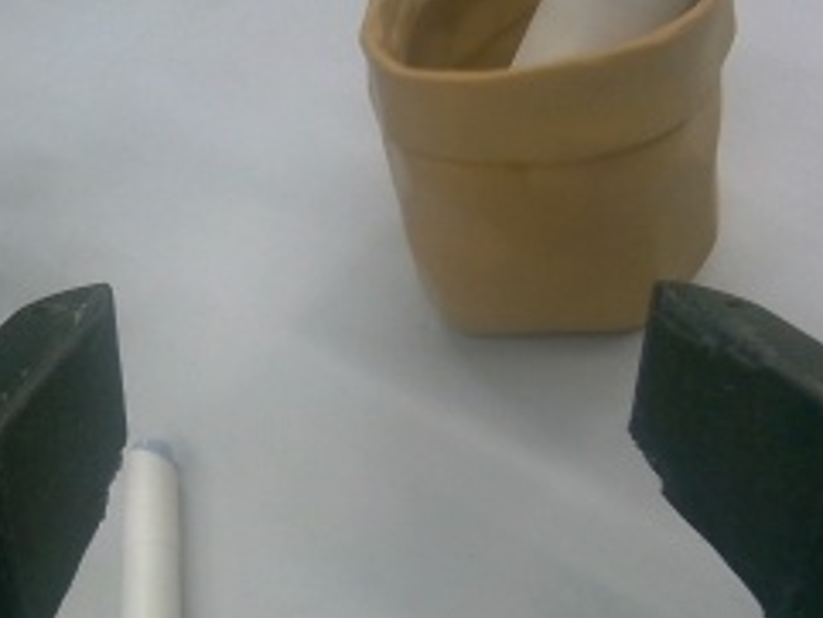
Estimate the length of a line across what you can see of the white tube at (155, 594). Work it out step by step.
Actual span: about 1.1 cm
Edges: (124, 594), (179, 594)
Span in the image = 179 - 124 = 55 px
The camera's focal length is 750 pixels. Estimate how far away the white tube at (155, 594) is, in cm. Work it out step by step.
Distance = focal length * actual span / span in the image = 750 * 1.1 / 55 = 15.0 cm
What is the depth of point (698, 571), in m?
0.136
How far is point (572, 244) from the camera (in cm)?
14.4
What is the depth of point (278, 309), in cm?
20.7
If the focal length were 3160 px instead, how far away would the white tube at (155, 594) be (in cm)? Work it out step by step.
Distance = focal length * actual span / span in the image = 3160 * 1.1 / 55 = 63.2 cm
